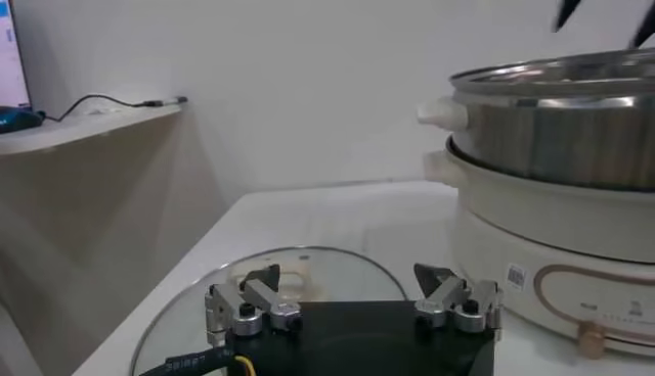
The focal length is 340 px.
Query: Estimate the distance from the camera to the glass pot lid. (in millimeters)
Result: Somewhere near 343 millimetres.
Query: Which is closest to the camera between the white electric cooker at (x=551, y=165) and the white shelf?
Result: Looks like the white electric cooker.
